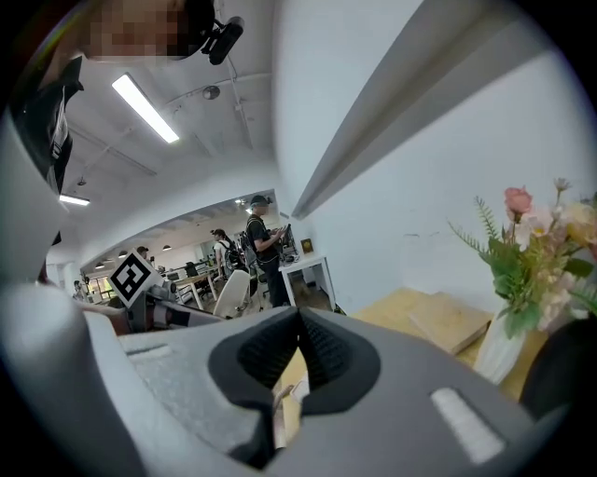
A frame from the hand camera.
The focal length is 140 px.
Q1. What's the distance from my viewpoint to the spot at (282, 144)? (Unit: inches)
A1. The camera is separated from the spot at (282, 144) by 71.9 inches.

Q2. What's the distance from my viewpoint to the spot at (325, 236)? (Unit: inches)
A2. The camera is separated from the spot at (325, 236) by 63.7 inches.

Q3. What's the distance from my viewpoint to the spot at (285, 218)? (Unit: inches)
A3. The camera is separated from the spot at (285, 218) by 123.4 inches.

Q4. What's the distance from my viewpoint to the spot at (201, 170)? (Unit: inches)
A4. The camera is separated from the spot at (201, 170) by 106.2 inches.

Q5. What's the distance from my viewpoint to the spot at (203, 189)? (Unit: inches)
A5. The camera is separated from the spot at (203, 189) by 106.7 inches.

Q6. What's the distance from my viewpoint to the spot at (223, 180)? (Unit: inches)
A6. The camera is separated from the spot at (223, 180) by 109.3 inches.

